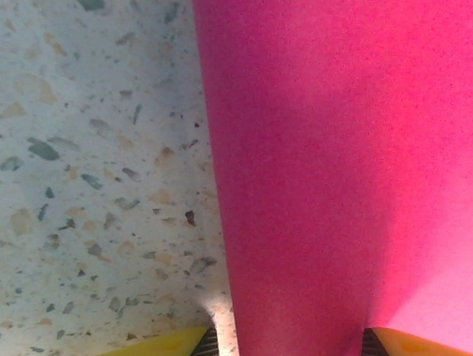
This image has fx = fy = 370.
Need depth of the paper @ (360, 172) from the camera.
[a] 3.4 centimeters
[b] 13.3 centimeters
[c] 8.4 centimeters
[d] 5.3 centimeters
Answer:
[c] 8.4 centimeters
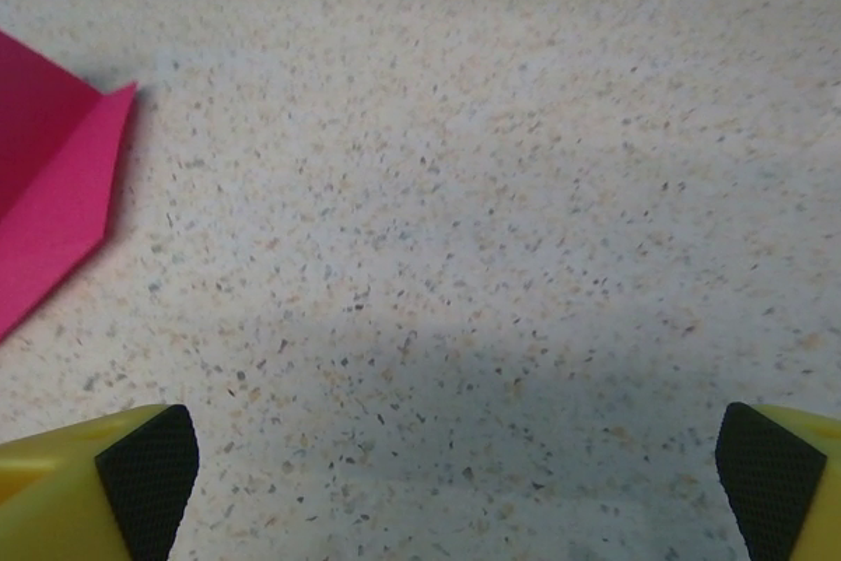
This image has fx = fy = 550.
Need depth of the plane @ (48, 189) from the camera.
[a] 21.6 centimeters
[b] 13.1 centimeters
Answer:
[a] 21.6 centimeters
